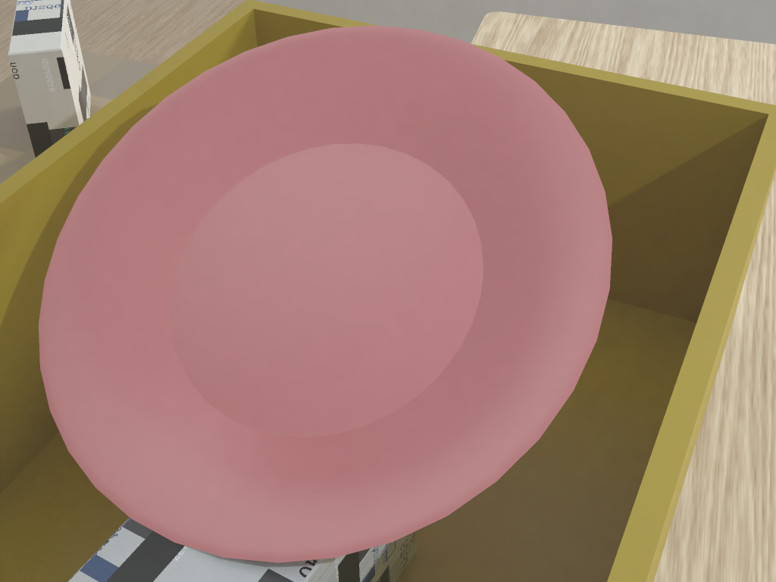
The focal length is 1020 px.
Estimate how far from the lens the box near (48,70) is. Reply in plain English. Depth: 56.4 centimetres.
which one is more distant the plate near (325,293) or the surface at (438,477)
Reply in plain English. Probably the plate near (325,293).
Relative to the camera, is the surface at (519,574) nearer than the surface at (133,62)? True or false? true
